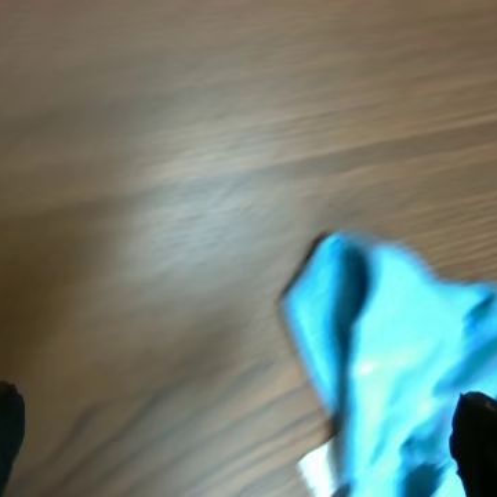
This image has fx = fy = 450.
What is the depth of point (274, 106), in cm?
21.6
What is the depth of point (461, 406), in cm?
9.2
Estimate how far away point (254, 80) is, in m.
0.213
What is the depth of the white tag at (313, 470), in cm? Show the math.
True span ≈ 1.9 cm
Edges: (300, 472), (336, 467)
Apparent span = √((336 − 300)² + (472 − 467)²) = 36 px
Depth = focal length × true span ÷ apparent span = 450 × 1.9 ÷ 36 = 23.8 cm
